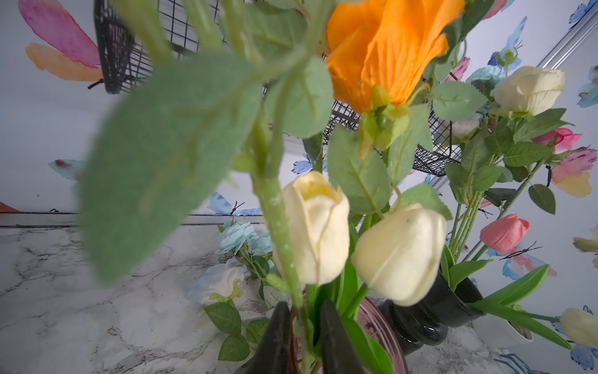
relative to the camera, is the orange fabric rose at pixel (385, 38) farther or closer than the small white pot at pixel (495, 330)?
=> closer
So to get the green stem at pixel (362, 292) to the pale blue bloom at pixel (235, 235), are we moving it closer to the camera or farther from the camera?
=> farther
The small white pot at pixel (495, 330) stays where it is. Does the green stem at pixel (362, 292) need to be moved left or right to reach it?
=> right
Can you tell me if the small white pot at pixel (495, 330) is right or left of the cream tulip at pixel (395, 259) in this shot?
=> right
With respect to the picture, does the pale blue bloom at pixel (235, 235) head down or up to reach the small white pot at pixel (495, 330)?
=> down
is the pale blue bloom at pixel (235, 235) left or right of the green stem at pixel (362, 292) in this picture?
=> left
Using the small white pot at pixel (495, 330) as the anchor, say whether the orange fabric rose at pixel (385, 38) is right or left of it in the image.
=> left
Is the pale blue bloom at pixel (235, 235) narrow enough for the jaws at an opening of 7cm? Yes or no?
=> yes
